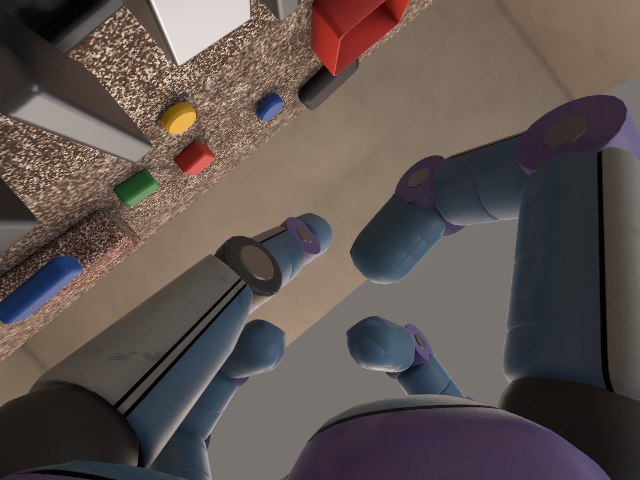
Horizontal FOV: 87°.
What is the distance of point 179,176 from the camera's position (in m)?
0.562

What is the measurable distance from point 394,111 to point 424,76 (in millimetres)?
414

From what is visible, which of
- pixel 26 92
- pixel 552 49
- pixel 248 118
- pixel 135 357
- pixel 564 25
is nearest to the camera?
pixel 135 357

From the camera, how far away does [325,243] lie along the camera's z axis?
0.158m

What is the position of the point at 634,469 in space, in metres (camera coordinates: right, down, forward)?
(0.038, 0.028, 0.041)

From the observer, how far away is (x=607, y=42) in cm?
252.7

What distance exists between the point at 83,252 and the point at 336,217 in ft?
8.754

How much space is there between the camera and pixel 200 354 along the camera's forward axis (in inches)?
2.70

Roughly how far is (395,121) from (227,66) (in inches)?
114.28

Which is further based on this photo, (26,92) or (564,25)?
(564,25)

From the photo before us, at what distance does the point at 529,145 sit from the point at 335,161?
3.038m

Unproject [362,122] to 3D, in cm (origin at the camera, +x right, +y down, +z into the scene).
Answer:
(38.2, -105.7, 303.4)

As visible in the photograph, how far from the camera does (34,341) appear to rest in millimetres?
3008

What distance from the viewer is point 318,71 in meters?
0.591

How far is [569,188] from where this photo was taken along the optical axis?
0.066m

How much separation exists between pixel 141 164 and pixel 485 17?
11.976 ft

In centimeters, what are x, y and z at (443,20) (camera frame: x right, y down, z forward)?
(110.7, -196.7, 302.4)

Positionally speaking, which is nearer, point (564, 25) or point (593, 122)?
point (593, 122)

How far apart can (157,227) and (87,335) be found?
9.929ft

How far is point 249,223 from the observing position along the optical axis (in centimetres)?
303.4

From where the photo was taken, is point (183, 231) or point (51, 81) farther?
point (183, 231)

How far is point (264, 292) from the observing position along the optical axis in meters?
0.096

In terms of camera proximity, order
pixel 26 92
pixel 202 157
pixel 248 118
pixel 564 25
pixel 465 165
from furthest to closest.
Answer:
pixel 564 25 → pixel 248 118 → pixel 202 157 → pixel 26 92 → pixel 465 165
